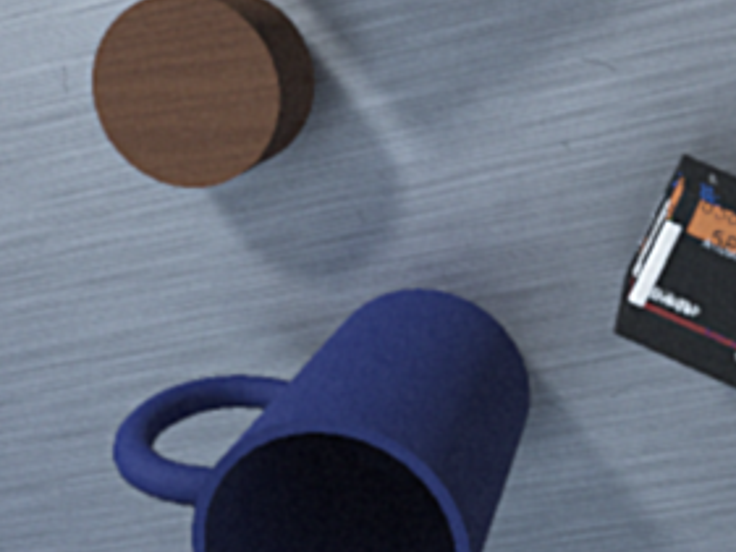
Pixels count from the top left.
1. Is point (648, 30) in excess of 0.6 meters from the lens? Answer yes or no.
No.
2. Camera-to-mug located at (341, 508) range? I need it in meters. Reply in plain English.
Its depth is about 0.342 meters.
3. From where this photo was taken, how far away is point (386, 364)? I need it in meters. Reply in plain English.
Looks like 0.292 meters.
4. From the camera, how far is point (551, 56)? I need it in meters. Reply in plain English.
The depth is 0.322 meters.
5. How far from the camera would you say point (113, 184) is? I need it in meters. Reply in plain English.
0.369 meters or so.
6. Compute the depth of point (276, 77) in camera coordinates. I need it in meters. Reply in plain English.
It's about 0.313 meters away.
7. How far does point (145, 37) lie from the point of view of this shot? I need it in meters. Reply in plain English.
0.320 meters or so.
